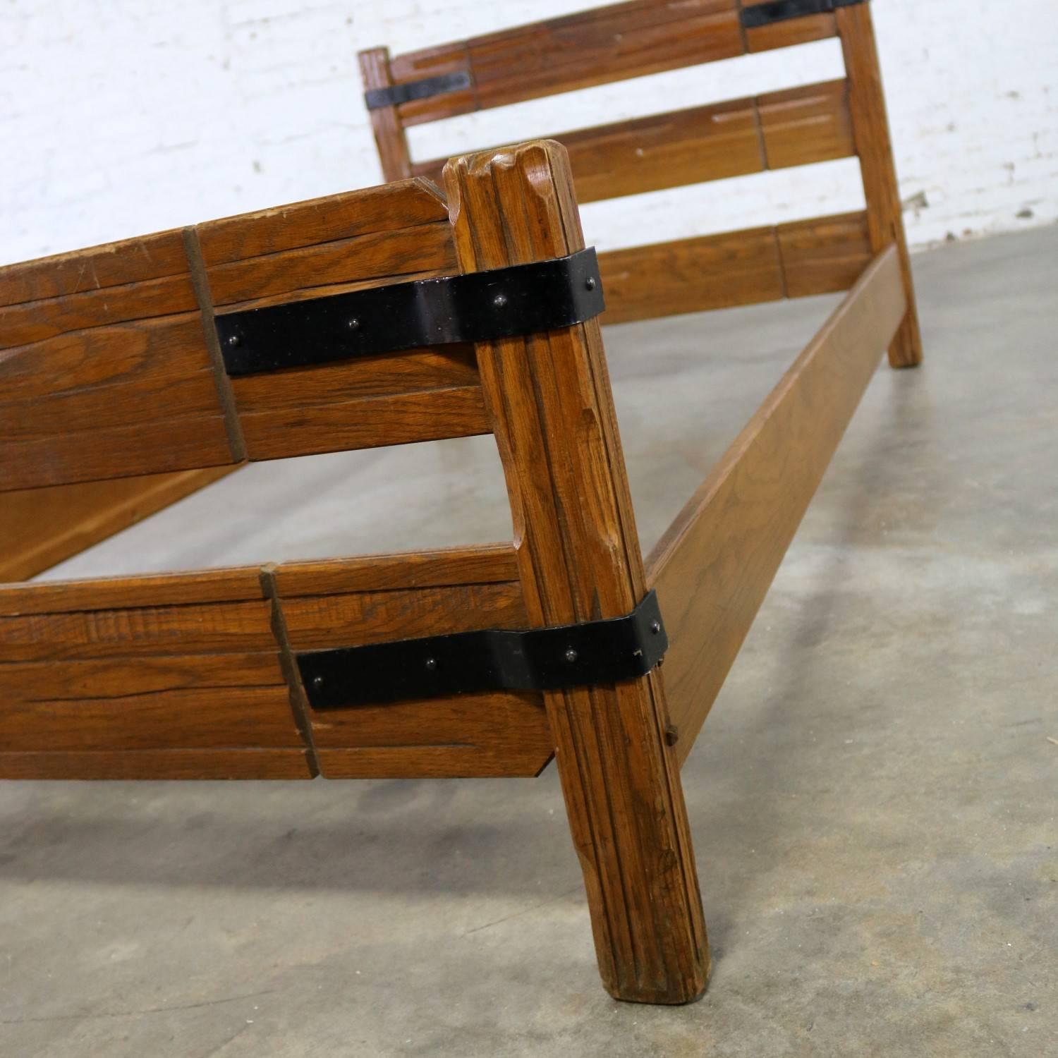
**Give your best guess for how wide the wooden bed rail at (761, 496) is.**
My estimate is 0.12 meters.

**What's the distance from my viewpoint to the wooden bed rail at (761, 496)?**
Its depth is about 2.49 meters.

